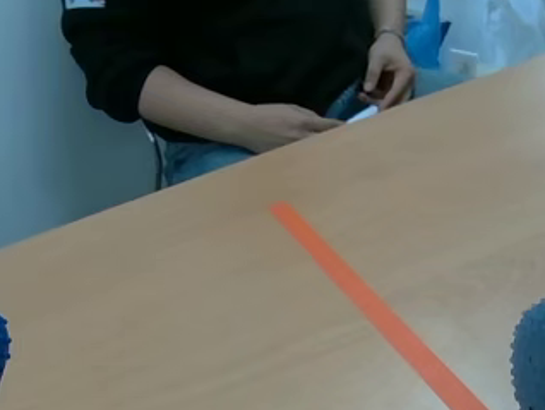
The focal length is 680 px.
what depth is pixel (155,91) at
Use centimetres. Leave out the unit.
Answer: 96.3
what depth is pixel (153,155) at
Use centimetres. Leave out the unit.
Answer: 119.5
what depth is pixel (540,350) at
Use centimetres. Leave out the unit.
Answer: 10.7
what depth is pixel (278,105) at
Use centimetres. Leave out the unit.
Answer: 93.8
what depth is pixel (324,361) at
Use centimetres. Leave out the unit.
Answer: 46.6
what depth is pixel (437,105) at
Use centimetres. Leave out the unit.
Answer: 74.8
